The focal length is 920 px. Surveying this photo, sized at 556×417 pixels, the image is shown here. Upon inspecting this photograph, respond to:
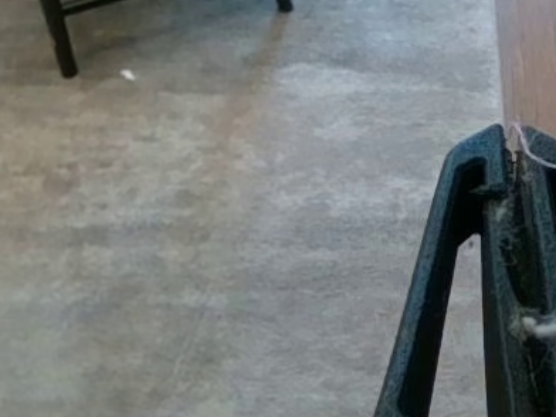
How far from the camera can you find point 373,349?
125.4 centimetres

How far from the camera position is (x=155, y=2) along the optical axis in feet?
5.852

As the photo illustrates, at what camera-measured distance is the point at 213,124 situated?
5.168 ft

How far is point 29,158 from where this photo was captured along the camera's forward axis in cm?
157.7

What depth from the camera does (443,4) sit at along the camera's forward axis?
169.9 cm

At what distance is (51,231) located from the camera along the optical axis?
4.843ft

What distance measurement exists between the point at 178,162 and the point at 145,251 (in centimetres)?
17.6

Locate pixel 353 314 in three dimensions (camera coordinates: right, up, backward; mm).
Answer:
(111, -153, -1316)

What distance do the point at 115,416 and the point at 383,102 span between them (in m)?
0.669

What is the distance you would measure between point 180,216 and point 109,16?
1.650 ft

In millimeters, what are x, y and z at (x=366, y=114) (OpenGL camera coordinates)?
(153, 158, -1550)

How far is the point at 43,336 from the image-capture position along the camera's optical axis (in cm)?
136.1

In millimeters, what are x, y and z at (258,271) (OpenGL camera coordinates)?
(-24, -95, -1384)

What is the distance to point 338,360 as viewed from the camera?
50.20 inches

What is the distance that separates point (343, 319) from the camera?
1.315m
